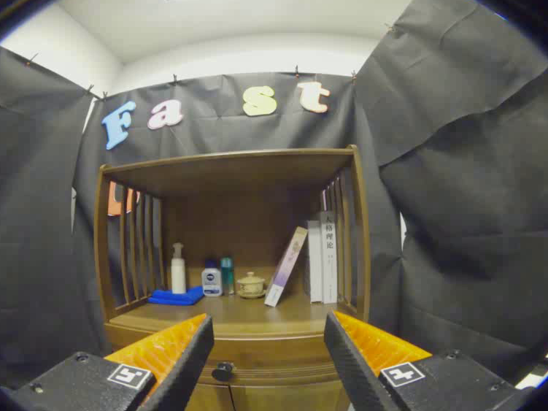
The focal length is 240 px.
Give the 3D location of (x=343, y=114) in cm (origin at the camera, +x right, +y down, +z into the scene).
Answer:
(38.5, -58.6, 118.2)

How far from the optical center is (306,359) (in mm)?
343

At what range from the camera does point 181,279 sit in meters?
0.661

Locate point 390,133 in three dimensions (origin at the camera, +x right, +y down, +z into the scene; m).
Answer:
(0.554, -0.408, 0.979)

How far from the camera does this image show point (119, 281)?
0.970 metres

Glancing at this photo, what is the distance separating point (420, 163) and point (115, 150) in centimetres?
157.3

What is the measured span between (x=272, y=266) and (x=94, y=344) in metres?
1.300

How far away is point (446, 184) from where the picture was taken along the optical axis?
0.667m

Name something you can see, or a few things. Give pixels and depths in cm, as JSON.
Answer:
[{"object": "countertop", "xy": [241, 315], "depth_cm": 49.2}, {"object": "drawer", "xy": [263, 366], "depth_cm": 34.0}]

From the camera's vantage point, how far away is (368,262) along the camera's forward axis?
37.9 cm

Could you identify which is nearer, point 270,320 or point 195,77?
point 270,320

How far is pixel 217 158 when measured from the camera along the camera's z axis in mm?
441

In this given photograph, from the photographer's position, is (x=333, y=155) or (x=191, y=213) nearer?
(x=333, y=155)

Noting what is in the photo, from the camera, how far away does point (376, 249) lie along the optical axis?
39.39 inches

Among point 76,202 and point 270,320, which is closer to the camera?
point 270,320

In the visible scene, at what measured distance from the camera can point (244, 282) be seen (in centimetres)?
64.1

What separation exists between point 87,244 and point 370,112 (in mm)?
1762

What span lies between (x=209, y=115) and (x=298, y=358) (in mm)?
1305
